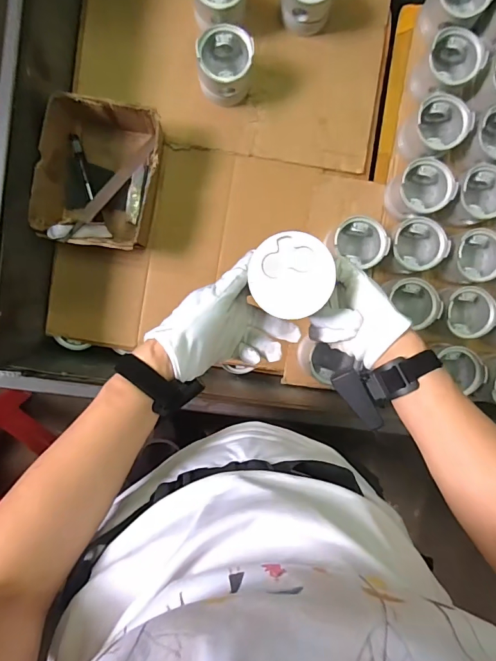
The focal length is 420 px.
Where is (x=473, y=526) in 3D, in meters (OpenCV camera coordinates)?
(0.195, 0.170, 0.362)

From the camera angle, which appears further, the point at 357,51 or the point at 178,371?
the point at 357,51

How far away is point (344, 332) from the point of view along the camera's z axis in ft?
1.486

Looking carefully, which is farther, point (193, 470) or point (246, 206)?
point (246, 206)

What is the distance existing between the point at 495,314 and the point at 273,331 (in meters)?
0.426

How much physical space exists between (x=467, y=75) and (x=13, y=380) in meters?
0.804

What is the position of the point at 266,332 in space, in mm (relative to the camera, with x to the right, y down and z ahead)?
(20, 2, 449)

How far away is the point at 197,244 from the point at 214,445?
0.405 m

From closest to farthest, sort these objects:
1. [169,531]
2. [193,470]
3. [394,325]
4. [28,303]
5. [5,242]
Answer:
[169,531] → [193,470] → [394,325] → [5,242] → [28,303]

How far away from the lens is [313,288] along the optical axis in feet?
1.339

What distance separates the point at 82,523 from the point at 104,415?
8.3cm

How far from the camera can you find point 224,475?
0.347 metres

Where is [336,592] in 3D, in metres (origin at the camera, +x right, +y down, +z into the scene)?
(0.048, 0.142, 0.227)

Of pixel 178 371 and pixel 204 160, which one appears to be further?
pixel 204 160

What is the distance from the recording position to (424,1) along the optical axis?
693 mm

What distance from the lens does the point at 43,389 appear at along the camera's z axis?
568mm

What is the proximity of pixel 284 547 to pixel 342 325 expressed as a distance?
0.235 meters

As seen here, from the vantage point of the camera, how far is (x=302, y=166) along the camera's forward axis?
2.349ft

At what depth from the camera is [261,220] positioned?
28.70 inches

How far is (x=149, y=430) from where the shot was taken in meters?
0.378

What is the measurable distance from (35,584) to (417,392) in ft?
1.157

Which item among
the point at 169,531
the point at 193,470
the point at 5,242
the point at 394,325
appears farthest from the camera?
the point at 5,242

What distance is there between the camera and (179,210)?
0.722 meters
